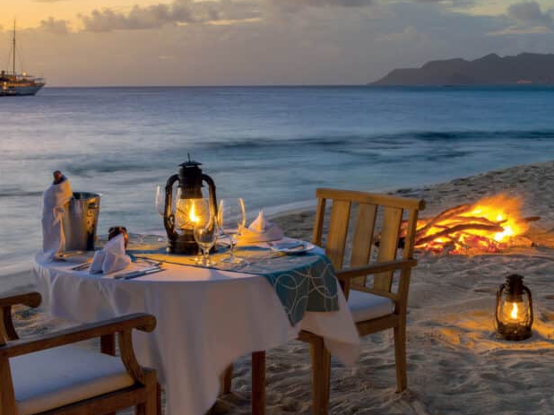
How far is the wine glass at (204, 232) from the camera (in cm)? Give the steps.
Edge pixels: (215, 209), (200, 262)
True size ≈ 21.5 cm
Apparent size = √((215 - 200)² + (262 - 209)²) = 55 px
Focal length ≈ 790 px
Distance = focal length · true size / apparent size = 790 · 21.5 / 55 = 308.8 cm
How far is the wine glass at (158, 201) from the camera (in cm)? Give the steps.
Edge pixels: (160, 184), (160, 217)
True size ≈ 14.0 cm
Apparent size = 217 - 184 = 33 px
Distance = focal length · true size / apparent size = 790 · 14.0 / 33 = 335.2 cm
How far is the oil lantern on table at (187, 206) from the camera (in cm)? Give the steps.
Edge pixels: (189, 157), (189, 255)
True size ≈ 40.5 cm
Apparent size = 255 - 157 = 98 px
Distance = focal length · true size / apparent size = 790 · 40.5 / 98 = 326.5 cm
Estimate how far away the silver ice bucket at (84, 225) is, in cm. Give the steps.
Edge pixels: (84, 191), (78, 251)
True size ≈ 25.0 cm
Apparent size = √((84 - 78)² + (251 - 191)²) = 60 px
Distance = focal length · true size / apparent size = 790 · 25.0 / 60 = 329.2 cm
